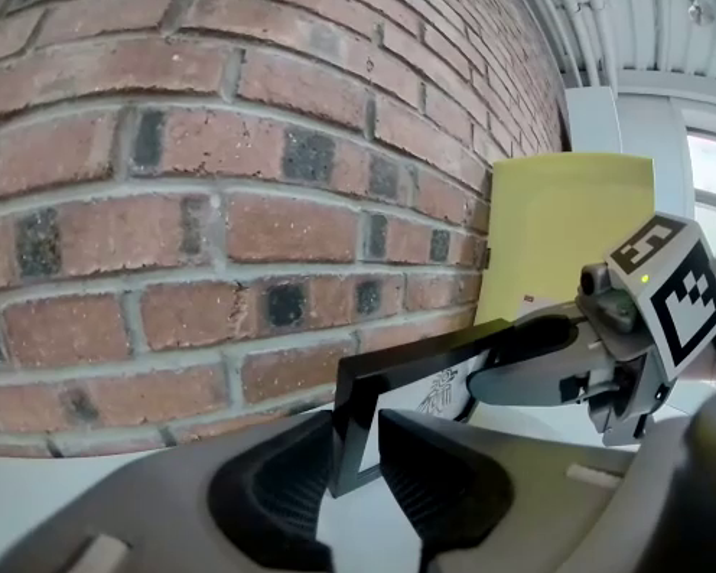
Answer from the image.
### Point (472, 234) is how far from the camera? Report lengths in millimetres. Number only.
314

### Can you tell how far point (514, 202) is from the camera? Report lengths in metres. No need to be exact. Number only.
0.29

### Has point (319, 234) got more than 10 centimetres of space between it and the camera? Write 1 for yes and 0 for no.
1

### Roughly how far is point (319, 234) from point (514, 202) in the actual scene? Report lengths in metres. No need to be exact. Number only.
0.30

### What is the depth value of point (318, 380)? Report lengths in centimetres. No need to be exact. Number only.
20

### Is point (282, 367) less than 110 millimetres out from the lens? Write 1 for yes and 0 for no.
0

